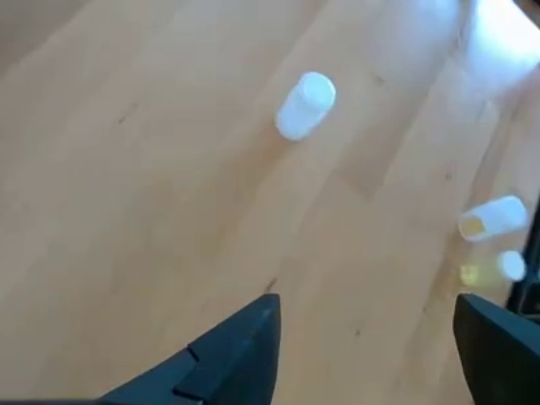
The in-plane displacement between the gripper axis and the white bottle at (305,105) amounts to 27 mm left and 42 mm up.
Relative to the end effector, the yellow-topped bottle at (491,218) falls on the right.
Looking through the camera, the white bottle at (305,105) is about 335 mm away.
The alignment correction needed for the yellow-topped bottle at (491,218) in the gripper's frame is 146 mm right and 62 mm down.
